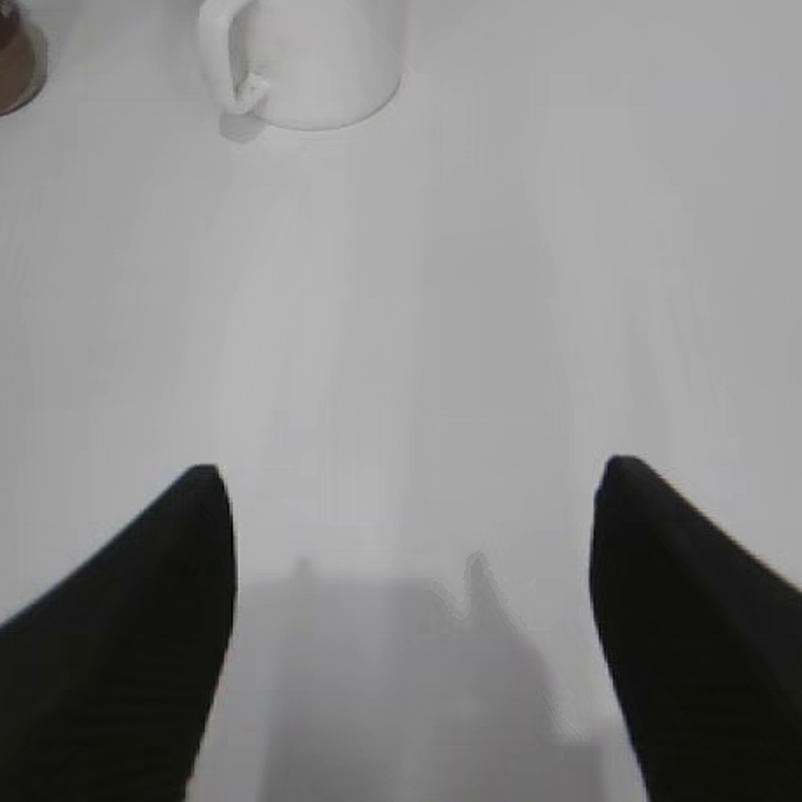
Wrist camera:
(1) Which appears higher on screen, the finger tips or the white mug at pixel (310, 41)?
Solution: the white mug at pixel (310, 41)
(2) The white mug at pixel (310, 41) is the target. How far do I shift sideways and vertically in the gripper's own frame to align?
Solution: 0.040 m to the left, 0.041 m up
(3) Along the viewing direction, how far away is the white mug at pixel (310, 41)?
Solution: 0.362 m
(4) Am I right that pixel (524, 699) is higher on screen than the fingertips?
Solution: no
